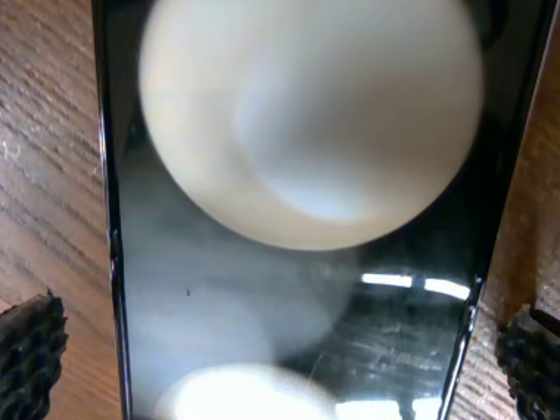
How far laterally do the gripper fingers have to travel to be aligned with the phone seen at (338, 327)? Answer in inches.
Right by 0.4 in.
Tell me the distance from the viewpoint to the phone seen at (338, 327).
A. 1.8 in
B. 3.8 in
B.
